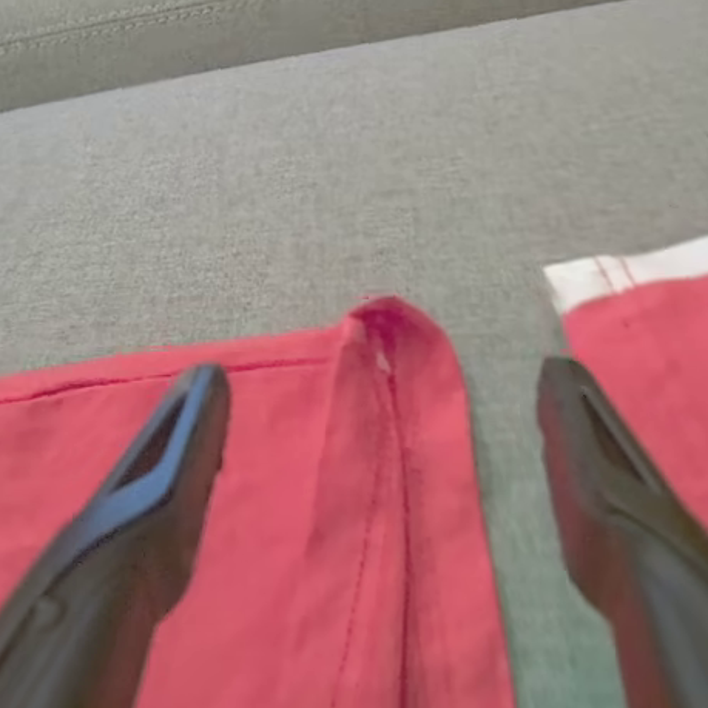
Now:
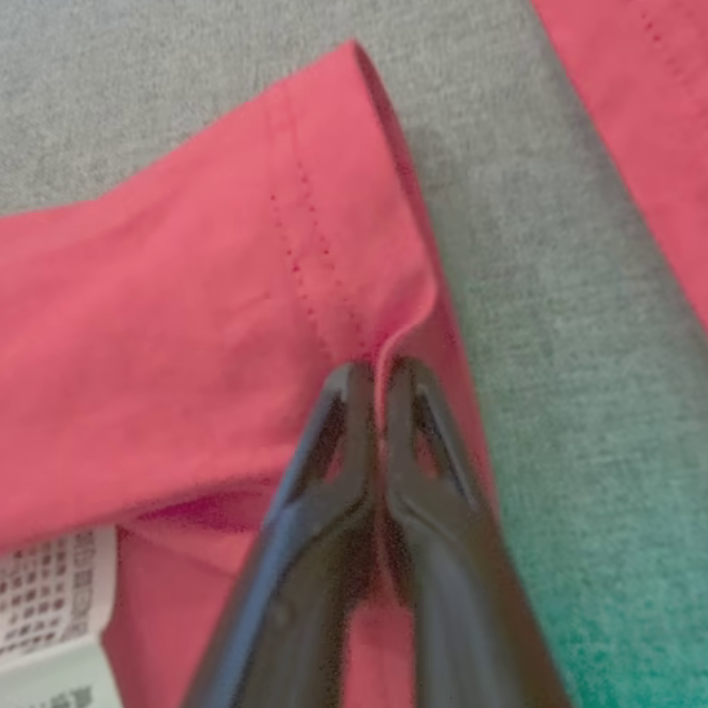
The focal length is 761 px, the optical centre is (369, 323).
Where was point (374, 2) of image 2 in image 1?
[431, 308]
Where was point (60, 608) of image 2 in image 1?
out of view
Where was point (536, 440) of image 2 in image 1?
out of view
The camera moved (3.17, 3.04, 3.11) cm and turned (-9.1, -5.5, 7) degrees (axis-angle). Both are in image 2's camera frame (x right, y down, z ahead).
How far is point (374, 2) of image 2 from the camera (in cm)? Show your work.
Match in image 1: (431, 308)
Lens distortion: small
With the camera's turn undone = (431, 308) rotated by (9.1, 5.5, -7) degrees = (497, 173)
Parallax in y = 173 - 2 = 171 px
Pixels from centre = 173 - 323 = -150 px
Depth = (focal length × move down - pixels from centre × move ahead) / parallax = (761 × 3.04 - (-150) × 3.11) / 171 = (2313.44 - (-466.5)) / 171 = 2779.94 / 171 = 16.3 cm
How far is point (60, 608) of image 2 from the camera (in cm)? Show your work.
Match in image 1: out of view, so can't triangulate
Estimated depth ≈ 11.0 cm
